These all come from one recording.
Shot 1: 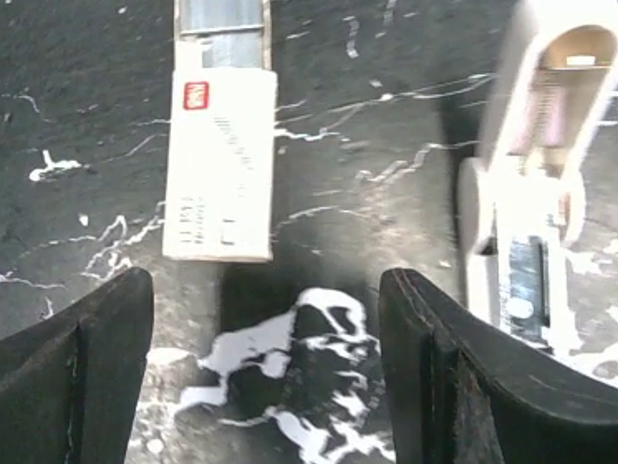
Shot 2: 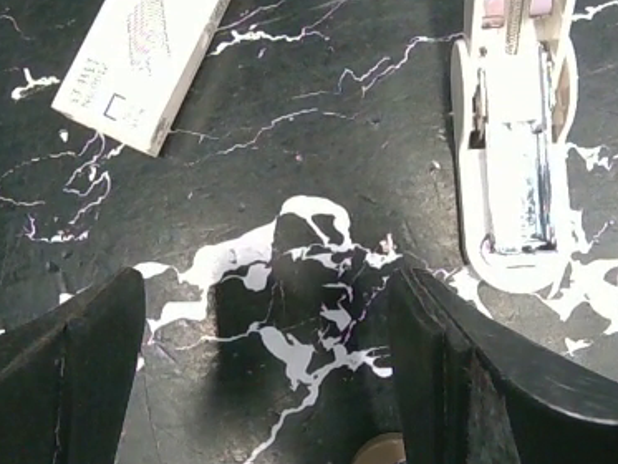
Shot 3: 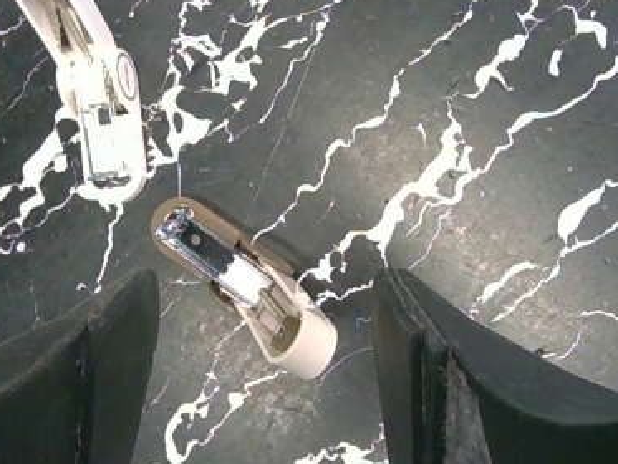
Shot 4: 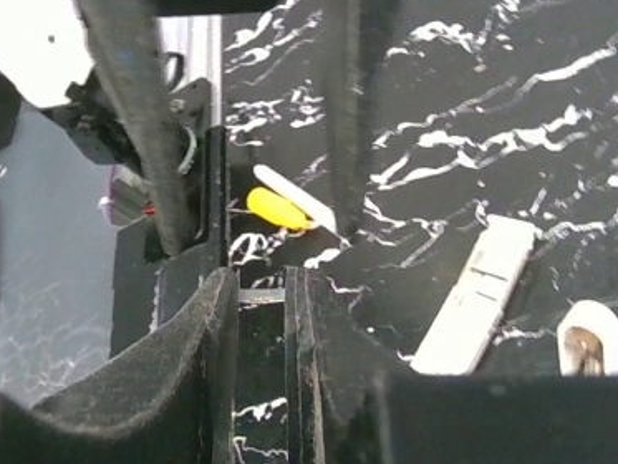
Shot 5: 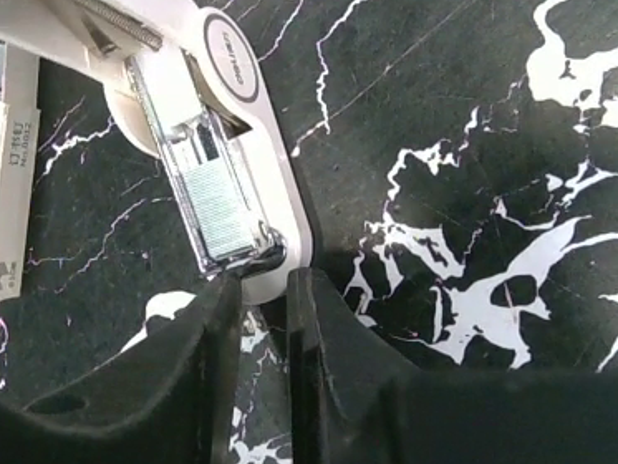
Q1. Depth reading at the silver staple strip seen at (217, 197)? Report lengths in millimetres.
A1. 144 mm.

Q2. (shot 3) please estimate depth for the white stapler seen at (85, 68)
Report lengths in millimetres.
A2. 277 mm.

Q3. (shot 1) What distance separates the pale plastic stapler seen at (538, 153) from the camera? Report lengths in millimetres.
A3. 176 mm.

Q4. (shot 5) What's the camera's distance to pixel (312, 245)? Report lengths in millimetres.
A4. 152 mm.

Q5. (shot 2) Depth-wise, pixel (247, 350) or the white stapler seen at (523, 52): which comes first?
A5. The white stapler seen at (523, 52).

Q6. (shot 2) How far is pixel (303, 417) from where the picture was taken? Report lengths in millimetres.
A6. 183 mm.

